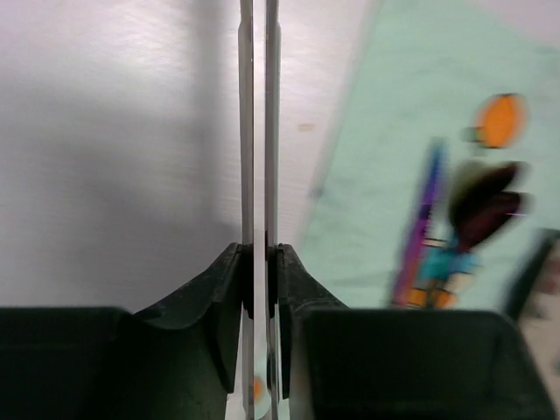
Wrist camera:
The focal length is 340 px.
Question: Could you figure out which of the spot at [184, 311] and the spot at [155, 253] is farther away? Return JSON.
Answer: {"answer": "spot at [155, 253]"}

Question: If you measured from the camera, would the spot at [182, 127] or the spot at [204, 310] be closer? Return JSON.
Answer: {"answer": "spot at [204, 310]"}

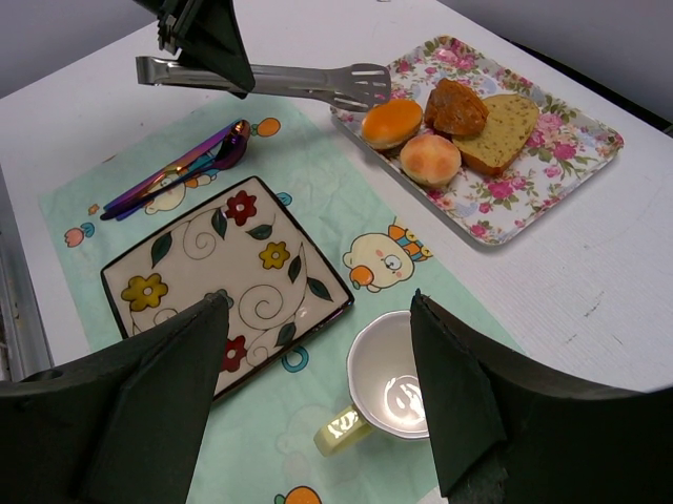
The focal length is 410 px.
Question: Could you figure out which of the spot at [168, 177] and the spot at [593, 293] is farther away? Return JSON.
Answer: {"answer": "spot at [168, 177]"}

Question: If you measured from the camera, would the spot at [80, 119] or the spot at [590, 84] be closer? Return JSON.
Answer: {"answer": "spot at [590, 84]"}

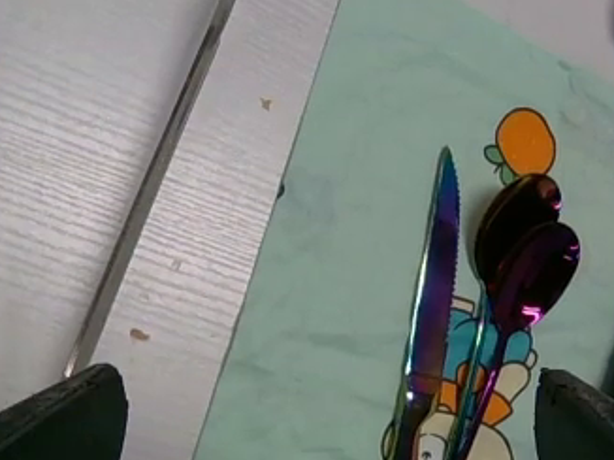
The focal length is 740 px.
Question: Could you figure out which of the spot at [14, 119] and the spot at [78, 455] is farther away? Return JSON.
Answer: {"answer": "spot at [14, 119]"}

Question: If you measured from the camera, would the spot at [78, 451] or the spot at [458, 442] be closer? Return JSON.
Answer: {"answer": "spot at [78, 451]"}

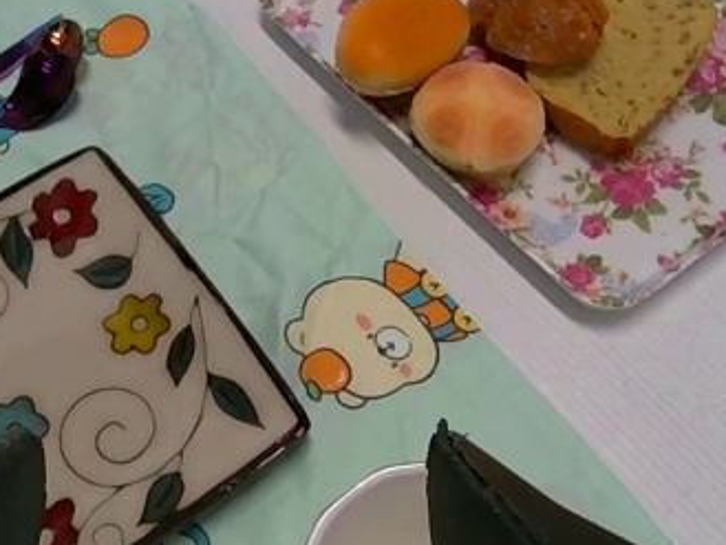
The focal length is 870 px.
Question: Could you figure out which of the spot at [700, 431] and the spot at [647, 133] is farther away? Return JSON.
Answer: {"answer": "spot at [647, 133]"}

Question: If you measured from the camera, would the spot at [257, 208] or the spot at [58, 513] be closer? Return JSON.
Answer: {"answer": "spot at [58, 513]"}

